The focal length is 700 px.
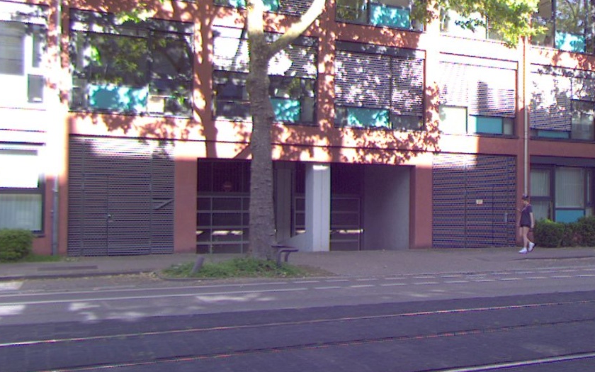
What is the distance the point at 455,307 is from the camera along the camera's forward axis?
8735 mm

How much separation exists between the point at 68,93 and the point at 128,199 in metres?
3.14

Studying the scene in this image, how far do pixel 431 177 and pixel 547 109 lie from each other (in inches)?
217

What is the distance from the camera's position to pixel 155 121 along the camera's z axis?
20.4 m

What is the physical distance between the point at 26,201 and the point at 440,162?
12434 millimetres

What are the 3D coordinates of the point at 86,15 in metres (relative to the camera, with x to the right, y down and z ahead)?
(-5.59, -4.43, 20.10)

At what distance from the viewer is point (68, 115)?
19753 millimetres

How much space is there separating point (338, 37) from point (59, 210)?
9498 mm

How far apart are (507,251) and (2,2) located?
15.0m

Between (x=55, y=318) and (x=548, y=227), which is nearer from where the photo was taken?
(x=55, y=318)

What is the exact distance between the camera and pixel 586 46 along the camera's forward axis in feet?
83.8

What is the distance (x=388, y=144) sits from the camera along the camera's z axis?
22667mm

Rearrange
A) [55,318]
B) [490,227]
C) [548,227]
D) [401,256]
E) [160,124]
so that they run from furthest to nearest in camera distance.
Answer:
[490,227], [548,227], [160,124], [401,256], [55,318]

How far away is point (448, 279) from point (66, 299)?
22.3 feet

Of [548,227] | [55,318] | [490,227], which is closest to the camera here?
[55,318]

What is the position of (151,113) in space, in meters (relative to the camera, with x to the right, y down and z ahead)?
(-3.98, -1.93, 20.39)

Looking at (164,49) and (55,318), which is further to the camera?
(164,49)

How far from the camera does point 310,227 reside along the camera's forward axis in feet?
72.5

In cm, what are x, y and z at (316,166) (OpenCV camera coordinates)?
(67, -58, 2218)

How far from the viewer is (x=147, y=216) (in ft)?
67.1

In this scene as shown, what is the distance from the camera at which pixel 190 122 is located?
68.0 feet

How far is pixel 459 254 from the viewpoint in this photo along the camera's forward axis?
19.6 meters

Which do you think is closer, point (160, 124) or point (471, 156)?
point (160, 124)
